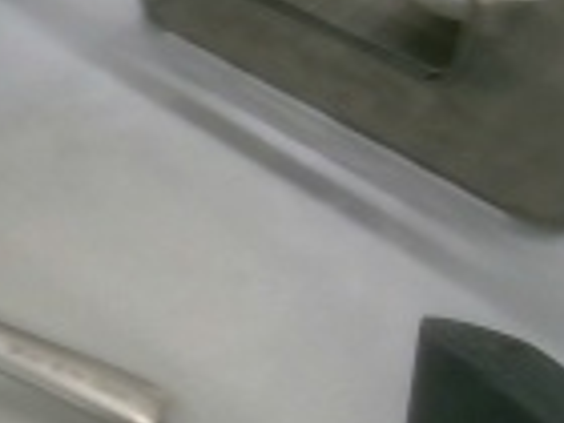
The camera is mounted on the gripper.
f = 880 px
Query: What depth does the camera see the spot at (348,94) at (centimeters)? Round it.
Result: 25cm
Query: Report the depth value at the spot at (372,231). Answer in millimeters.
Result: 236mm
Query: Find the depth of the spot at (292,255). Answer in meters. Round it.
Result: 0.23m
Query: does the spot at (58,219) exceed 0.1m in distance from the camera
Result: Yes
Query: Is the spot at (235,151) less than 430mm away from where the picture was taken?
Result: Yes
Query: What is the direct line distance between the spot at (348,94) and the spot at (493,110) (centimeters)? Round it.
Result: 4cm
